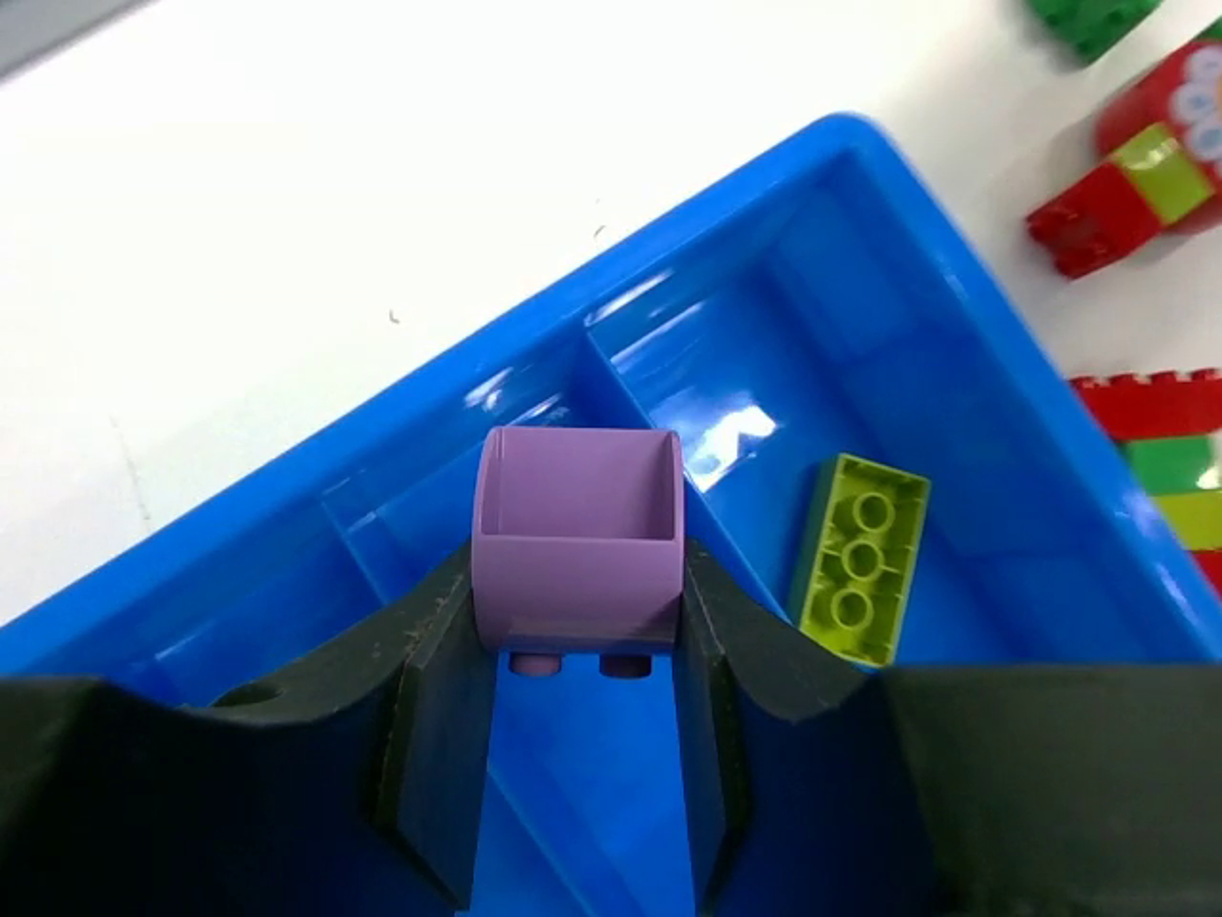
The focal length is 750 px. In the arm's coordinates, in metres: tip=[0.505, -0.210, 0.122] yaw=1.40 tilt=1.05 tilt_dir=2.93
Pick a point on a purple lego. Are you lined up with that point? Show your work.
Purple lego: pixel (579, 507)
Spot straight below the gripper: (584, 552)
Error right in the image ≈ -0.001 m
Error up in the image ≈ 0.007 m
Image right, in the arm's axes = (cos(yaw), sin(yaw)) = (cos(1.40), sin(1.40)) = (0.170, 0.985)
Image up, in the arm's axes = (-sin(yaw), cos(yaw)) = (-0.985, 0.170)
Move = error right * image right + error up * image up = -0.001 * (0.170, 0.985) + 0.007 * (-0.985, 0.170) = (-0.007, 0.000) m
New position = tip + move = (0.505, -0.210) + (-0.007, 0.000) = (0.498, -0.210) m
Distance to move = sqrt((-0.007)^2 + 0.000^2) = 0.007 m
Lined up (within 0.02 m)? 0.007 < 0.02, so yes
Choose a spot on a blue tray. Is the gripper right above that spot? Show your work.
Blue tray: pixel (804, 316)
Spot straight below the gripper: (584, 552)
Error right in the image ≈ 0.079 m
Error up in the image ≈ 0.086 m
Image right, in the arm's axes = (cos(yaw), sin(yaw)) = (cos(1.40), sin(1.40)) = (0.170, 0.985)
Image up, in the arm's axes = (-sin(yaw), cos(yaw)) = (-0.985, 0.170)
Move = error right * image right + error up * image up = 0.079 * (0.170, 0.985) + 0.086 * (-0.985, 0.170) = (-0.071, 0.092) m
New position = tip + move = (0.505, -0.210) + (-0.071, 0.092) = (0.434, -0.118) m
Distance to move = sqrt((-0.071)^2 + 0.092^2) = 0.116 m
Lined up (within 0.02 m)? 0.116 >= 0.02, so no
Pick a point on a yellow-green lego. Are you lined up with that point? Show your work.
Yellow-green lego: pixel (867, 505)
Spot straight below the gripper: (584, 552)
Error right in the image ≈ 0.098 m
Error up in the image ≈ 0.020 m
Image right, in the arm's axes = (cos(yaw), sin(yaw)) = (cos(1.40), sin(1.40)) = (0.170, 0.985)
Image up, in the arm's axes = (-sin(yaw), cos(yaw)) = (-0.985, 0.170)
Move = error right * image right + error up * image up = 0.098 * (0.170, 0.985) + 0.020 * (-0.985, 0.170) = (-0.003, 0.100) m
New position = tip + move = (0.505, -0.210) + (-0.003, 0.100) = (0.502, -0.110) m
Distance to move = sqrt((-0.003)^2 + 0.100^2) = 0.100 m
Lined up (within 0.02 m)? 0.100 >= 0.02, so no
